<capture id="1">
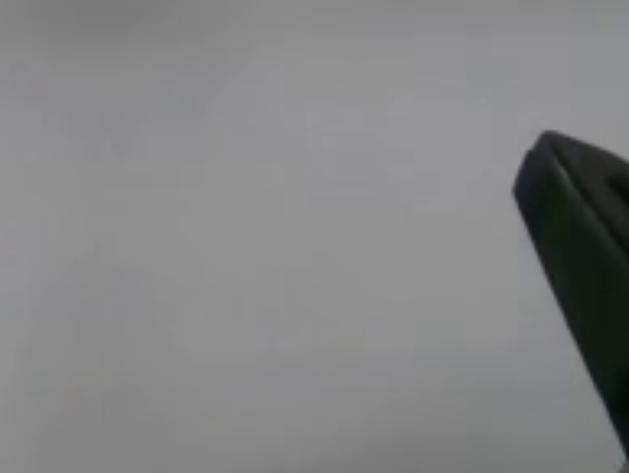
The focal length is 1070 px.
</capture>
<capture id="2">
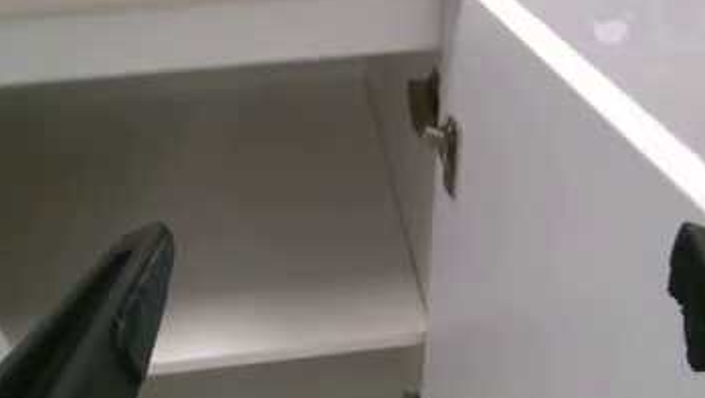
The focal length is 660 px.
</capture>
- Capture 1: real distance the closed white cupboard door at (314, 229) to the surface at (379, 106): 6.6 cm
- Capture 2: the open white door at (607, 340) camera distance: 29.4 cm
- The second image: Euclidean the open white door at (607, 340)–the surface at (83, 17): 31.8 cm
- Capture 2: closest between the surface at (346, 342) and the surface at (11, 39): the surface at (11, 39)
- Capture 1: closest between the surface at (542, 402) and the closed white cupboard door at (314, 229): the closed white cupboard door at (314, 229)
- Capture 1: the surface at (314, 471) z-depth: 61.0 cm
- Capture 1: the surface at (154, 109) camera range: 41.4 cm
